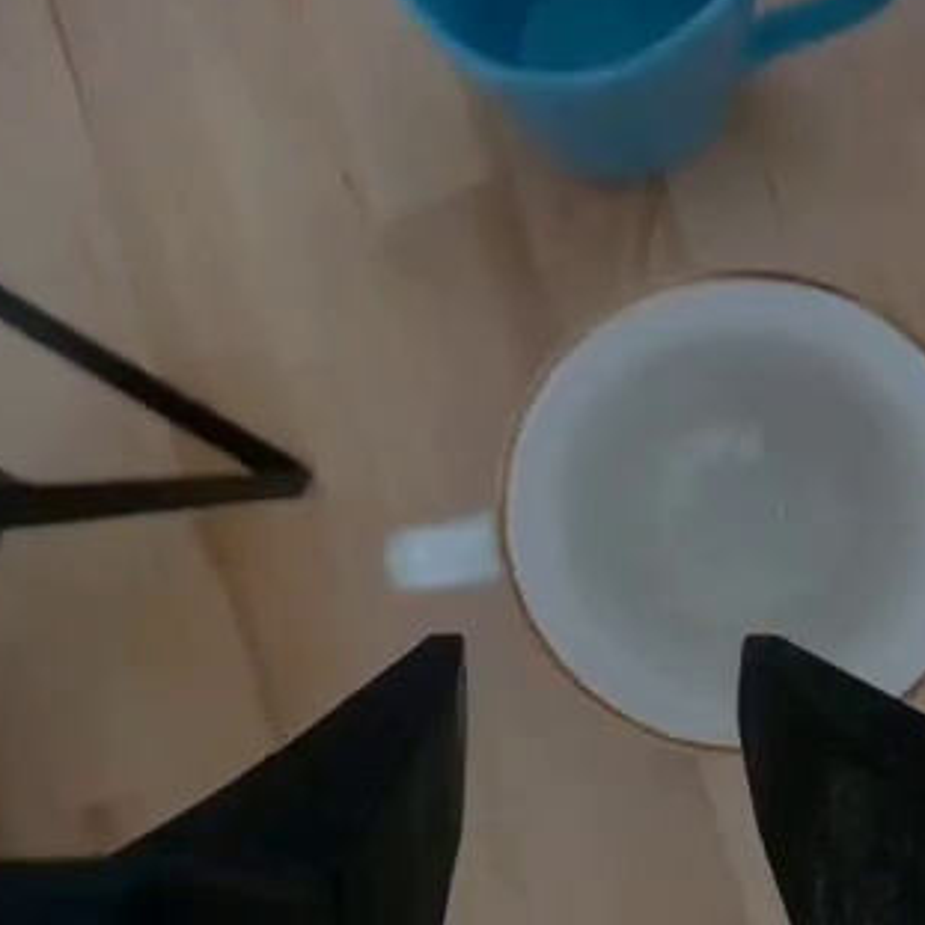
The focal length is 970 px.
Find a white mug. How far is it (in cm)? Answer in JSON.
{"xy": [748, 486], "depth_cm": 18.8}
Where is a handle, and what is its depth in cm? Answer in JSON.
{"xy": [774, 37], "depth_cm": 25.3}
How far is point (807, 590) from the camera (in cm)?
18.6
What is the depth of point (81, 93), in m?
0.341
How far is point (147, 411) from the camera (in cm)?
34.0
